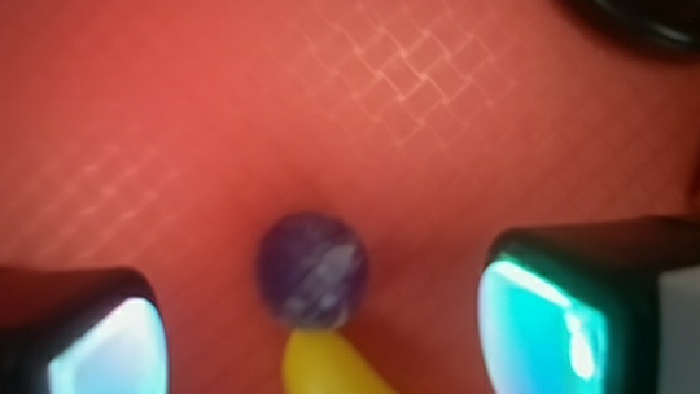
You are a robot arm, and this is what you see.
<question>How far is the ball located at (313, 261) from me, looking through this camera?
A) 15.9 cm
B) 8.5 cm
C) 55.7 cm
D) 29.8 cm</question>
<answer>B</answer>
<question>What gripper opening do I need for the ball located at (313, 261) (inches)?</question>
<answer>0.9 in</answer>
